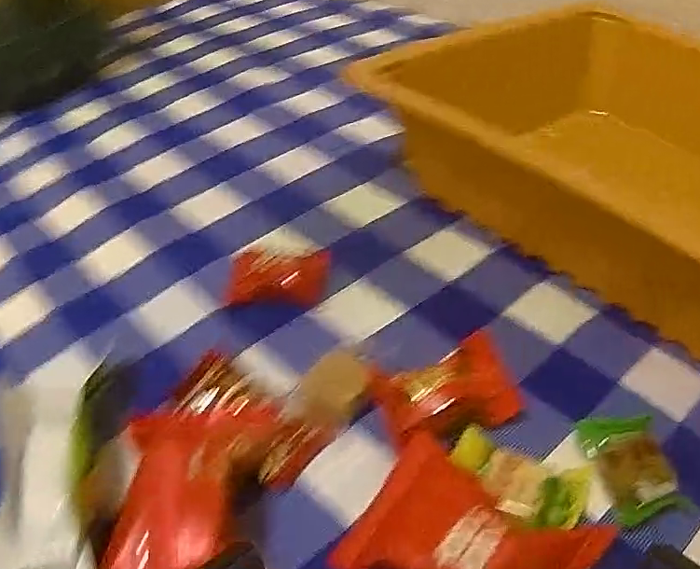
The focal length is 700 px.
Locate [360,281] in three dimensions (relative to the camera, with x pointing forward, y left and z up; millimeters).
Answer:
(293, -4, 1)

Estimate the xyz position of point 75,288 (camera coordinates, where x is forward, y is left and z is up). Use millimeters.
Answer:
(300, 125, 1)

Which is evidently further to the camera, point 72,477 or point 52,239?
point 52,239

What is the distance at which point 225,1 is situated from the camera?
1.987 ft

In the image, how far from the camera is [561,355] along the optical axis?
0.255 metres

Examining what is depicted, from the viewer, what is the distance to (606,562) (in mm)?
187

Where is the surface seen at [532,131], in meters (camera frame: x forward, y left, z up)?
(0.391, -0.104, 0.091)

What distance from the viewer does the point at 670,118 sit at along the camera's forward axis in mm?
382

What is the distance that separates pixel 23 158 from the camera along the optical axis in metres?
0.401

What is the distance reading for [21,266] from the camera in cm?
31.7

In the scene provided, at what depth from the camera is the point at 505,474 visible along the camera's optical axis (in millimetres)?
202

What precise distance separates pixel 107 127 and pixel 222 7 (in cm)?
22.9

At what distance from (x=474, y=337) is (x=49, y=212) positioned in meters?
0.242

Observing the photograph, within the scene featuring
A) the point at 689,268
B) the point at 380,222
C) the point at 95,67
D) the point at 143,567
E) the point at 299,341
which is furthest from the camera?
the point at 95,67

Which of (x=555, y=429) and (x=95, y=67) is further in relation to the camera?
(x=95, y=67)

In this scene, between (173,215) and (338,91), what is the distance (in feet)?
0.508

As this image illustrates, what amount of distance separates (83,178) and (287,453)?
0.234 metres

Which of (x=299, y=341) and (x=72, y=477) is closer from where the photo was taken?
(x=72, y=477)

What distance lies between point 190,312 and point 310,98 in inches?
7.94

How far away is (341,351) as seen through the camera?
0.862 feet

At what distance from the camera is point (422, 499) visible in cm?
18.5

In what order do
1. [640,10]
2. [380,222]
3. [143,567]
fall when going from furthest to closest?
[640,10]
[380,222]
[143,567]

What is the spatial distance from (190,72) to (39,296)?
0.240m
